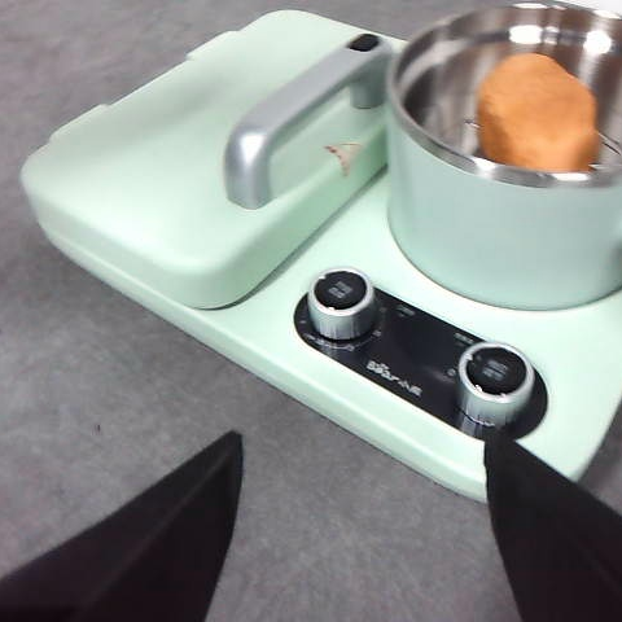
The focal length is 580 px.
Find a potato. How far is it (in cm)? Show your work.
Location: (538, 109)
Edges: (476, 113), (595, 113)
Size in pixels = 595 − 476 = 119 px
Physical size ≈ 5.7 cm
Depth = focal length × physical size / size in pixels = 580 × 5.7 / 119 = 27.8 cm
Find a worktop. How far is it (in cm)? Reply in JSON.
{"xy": [53, 415], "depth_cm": 33.1}
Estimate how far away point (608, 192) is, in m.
0.24
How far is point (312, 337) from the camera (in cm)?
29.3
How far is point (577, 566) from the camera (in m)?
0.08
